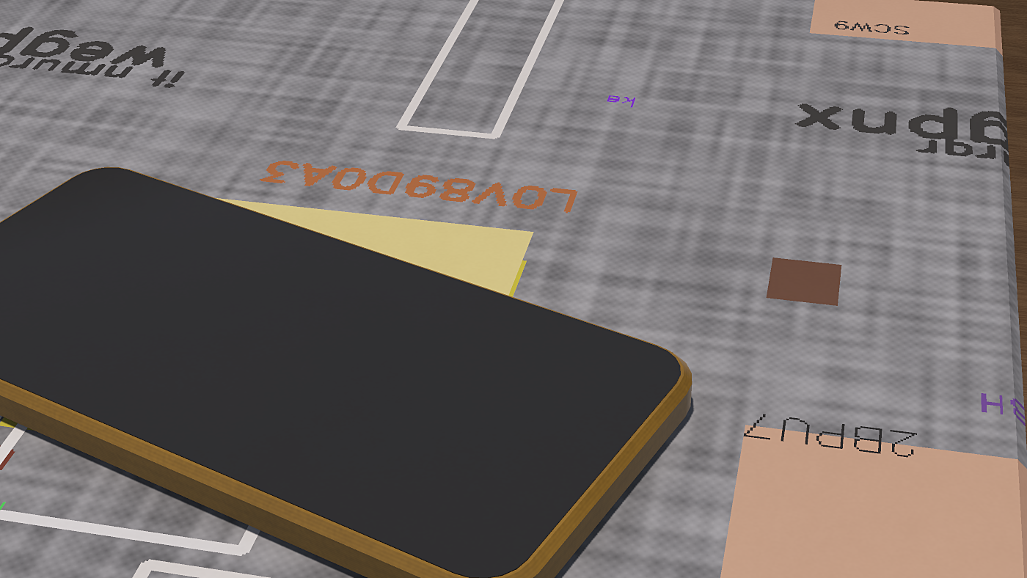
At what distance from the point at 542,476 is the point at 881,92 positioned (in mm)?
167

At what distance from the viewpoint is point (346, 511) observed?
0.249 metres

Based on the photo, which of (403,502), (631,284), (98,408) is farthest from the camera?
(631,284)

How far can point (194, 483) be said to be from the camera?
0.259 meters

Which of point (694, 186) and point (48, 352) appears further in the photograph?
point (694, 186)

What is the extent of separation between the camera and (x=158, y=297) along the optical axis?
0.978 ft

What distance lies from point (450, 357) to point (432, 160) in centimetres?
8.5

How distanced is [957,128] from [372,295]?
148 mm

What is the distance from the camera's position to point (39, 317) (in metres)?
0.293

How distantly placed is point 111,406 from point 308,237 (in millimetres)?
59

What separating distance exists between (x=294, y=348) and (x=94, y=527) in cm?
4.7

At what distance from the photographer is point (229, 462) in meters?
0.259

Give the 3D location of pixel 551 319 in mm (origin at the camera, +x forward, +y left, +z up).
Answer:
(291, -7, -5)

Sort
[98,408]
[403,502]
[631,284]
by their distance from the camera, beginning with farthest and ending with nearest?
[631,284]
[98,408]
[403,502]

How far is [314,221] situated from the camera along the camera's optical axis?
33.5 centimetres

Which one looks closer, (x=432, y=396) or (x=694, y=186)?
(x=432, y=396)

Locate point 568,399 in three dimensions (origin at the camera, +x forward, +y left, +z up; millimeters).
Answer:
(271, -9, -19)

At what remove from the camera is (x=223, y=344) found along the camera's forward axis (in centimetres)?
28.6

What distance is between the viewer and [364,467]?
258 mm

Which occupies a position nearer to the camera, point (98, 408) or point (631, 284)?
point (98, 408)

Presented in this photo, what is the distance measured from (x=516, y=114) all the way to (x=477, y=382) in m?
0.112

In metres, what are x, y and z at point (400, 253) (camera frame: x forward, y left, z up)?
(0.324, 0.023, 0.007)

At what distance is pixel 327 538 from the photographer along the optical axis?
247mm
